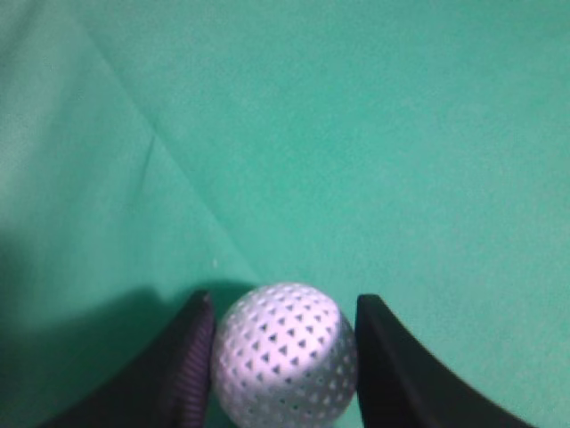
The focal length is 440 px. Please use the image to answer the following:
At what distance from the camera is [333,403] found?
0.359 ft

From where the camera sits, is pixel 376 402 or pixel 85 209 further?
pixel 85 209

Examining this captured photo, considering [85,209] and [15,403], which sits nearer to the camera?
[15,403]

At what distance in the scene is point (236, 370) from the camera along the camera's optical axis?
11.0 cm

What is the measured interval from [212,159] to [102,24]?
150 millimetres

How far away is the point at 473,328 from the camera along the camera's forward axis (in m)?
0.155

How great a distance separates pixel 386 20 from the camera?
0.254 metres

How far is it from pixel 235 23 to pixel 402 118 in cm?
12.9

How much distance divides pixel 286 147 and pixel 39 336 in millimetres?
133

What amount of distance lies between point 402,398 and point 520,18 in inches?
9.19

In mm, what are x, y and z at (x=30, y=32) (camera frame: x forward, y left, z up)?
(300, 175, 113)

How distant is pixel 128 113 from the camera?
0.801 ft

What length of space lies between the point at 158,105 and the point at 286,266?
0.410 feet

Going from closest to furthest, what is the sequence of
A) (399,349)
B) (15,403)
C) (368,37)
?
(399,349)
(15,403)
(368,37)

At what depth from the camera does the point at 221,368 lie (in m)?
0.112

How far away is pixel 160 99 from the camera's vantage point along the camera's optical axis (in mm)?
247

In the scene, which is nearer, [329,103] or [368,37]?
[329,103]

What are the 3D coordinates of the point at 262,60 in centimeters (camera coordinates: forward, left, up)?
(25.3, 1.4, 7.9)

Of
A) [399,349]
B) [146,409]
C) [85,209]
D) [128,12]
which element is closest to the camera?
[146,409]

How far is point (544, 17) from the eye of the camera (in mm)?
234

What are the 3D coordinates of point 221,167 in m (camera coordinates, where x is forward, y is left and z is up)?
(0.214, 0.032, 0.015)

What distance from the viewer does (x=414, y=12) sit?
25.4cm

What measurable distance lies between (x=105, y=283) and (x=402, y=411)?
0.483 ft
